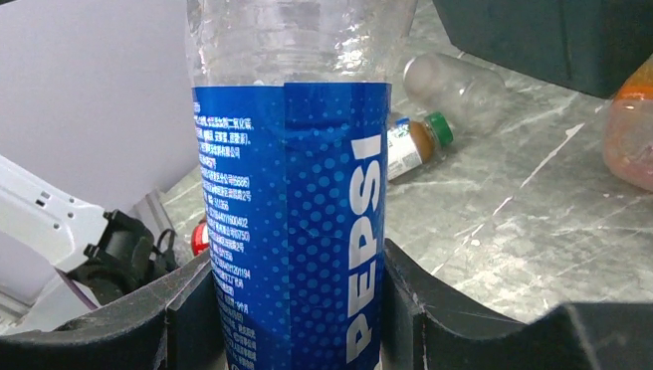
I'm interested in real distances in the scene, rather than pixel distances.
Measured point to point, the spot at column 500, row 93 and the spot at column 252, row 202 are 47.3 centimeters apart.
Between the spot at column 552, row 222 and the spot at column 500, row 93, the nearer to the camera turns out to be the spot at column 552, row 222.
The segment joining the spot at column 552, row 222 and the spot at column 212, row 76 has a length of 38.8 centimeters.
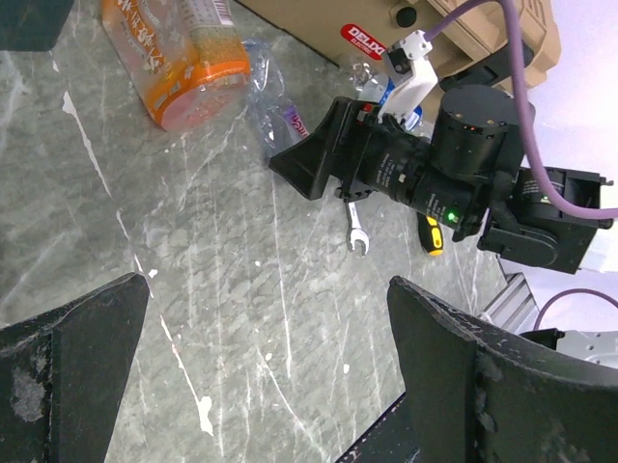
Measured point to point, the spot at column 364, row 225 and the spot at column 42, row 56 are 39.8 centimeters apart.
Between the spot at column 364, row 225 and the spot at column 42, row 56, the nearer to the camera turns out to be the spot at column 42, row 56.
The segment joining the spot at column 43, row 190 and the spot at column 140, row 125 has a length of 10.9 centimeters.
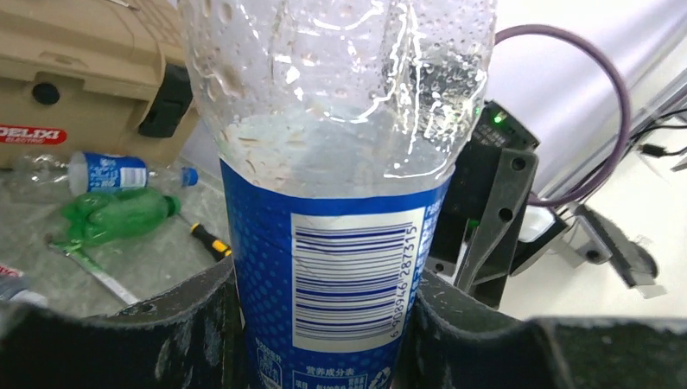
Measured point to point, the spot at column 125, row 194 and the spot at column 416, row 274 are 47.3 centimeters apart.
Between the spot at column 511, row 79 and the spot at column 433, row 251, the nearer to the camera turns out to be the spot at column 433, row 251.
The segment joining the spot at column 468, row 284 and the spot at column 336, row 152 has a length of 16.0 centimeters.
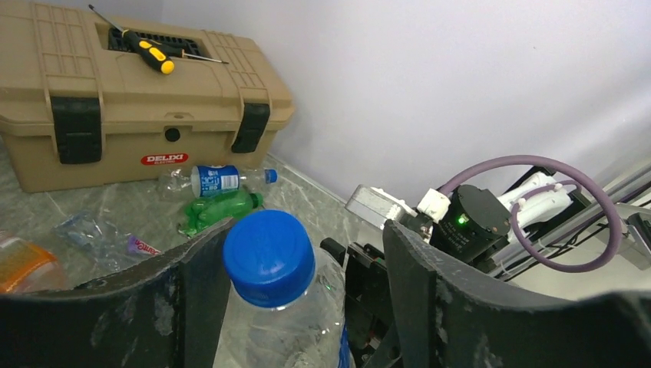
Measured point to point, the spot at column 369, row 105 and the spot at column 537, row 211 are 39.5 centimeters apart.
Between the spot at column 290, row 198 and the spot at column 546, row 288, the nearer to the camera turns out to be the spot at column 290, row 198.
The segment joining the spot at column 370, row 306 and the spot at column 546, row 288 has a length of 82.8 centimeters.
